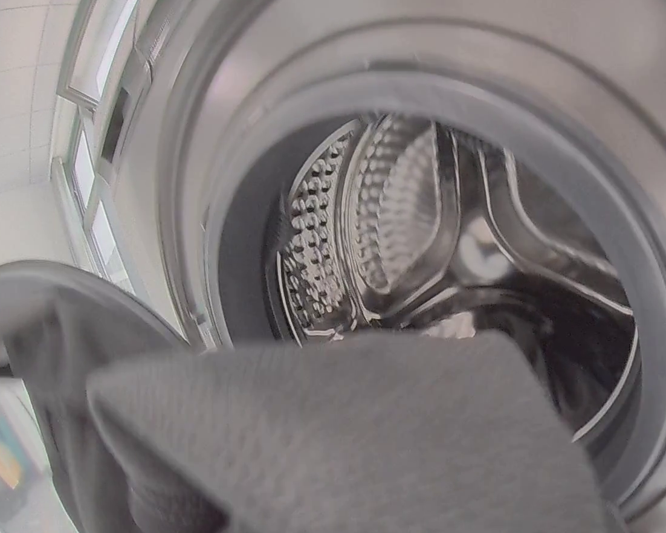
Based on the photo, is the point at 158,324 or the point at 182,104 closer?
the point at 182,104

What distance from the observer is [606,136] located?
0.251 feet

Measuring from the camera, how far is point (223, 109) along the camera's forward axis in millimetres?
194

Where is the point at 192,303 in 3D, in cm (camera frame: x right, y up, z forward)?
(-14.2, -3.4, 30.9)

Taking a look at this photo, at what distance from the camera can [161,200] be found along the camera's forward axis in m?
0.278

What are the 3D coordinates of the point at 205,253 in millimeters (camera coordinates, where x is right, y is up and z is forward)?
(-99, 11, 244)

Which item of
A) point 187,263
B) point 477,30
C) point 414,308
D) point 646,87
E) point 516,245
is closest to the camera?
point 646,87

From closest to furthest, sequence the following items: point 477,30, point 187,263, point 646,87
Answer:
point 646,87
point 477,30
point 187,263

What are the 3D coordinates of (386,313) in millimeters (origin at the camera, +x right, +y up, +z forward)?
(89, -79, 519)

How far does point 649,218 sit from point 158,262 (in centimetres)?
38.8

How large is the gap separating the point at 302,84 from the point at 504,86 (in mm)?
96

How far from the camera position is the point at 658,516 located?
0.076 meters

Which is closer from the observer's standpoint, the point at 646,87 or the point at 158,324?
the point at 646,87

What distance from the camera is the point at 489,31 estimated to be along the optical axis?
9.1 cm

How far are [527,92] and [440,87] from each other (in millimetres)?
32

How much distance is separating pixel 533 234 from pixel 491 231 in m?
0.054

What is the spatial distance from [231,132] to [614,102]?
20.0 cm

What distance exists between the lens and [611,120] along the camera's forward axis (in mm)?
74

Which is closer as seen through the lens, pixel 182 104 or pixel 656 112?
pixel 656 112

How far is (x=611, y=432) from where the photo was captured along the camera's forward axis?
13.0 cm

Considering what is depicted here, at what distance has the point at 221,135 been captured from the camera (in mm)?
204

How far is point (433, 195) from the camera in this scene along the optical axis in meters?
0.418

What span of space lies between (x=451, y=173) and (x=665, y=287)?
34.3 cm
